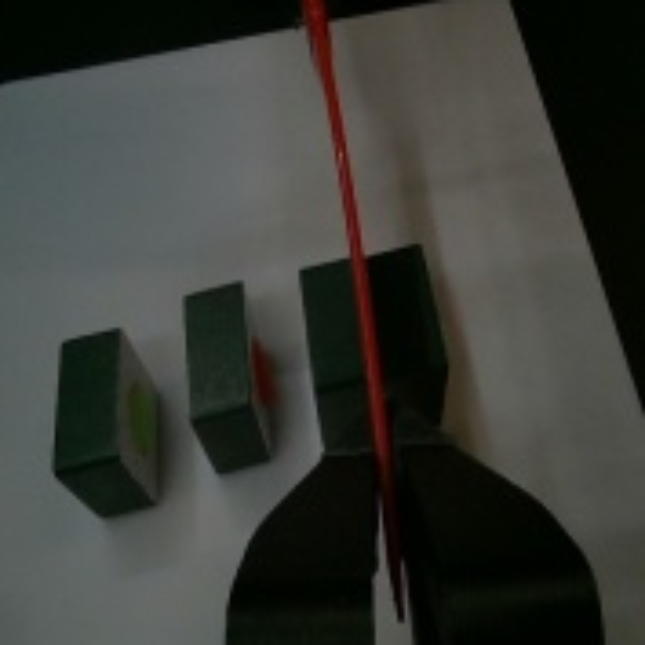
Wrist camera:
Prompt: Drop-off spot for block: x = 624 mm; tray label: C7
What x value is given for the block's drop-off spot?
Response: The drop-off spot's x value is 624 mm.

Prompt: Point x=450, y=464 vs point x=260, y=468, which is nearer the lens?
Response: Point x=450, y=464.

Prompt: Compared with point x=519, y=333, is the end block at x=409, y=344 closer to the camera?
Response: Yes.

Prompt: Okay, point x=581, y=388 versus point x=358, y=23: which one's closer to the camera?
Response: Point x=581, y=388.

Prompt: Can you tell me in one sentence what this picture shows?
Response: A dim view of dark green blocks in a row on a white sheet, with a thin red strip and the black fingers of a gripper in front of the rightmost one.

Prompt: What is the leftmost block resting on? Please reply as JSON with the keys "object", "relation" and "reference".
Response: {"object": "leftmost block", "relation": "on", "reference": "white sheet"}

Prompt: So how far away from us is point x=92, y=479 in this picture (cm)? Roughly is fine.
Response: About 16 centimeters.

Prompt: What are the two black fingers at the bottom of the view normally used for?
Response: Gripping and picking up objects

